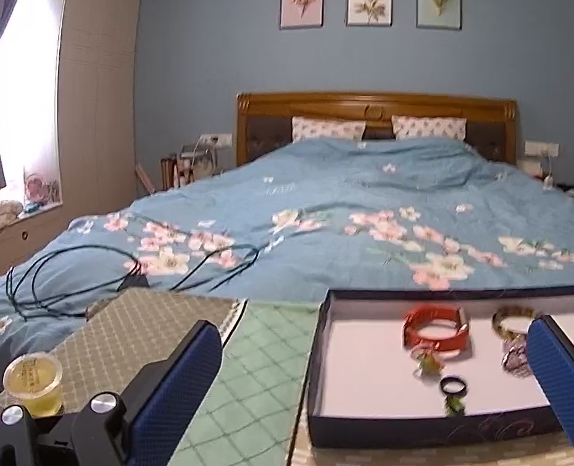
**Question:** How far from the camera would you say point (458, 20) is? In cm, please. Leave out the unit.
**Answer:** 197.7

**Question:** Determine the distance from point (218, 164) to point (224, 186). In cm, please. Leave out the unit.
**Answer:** 123.8

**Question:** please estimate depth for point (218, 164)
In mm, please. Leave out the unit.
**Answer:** 2679

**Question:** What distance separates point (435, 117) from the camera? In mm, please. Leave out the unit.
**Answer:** 2113

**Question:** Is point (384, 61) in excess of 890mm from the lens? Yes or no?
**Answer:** yes

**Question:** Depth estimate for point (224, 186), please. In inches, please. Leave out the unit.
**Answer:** 59.1

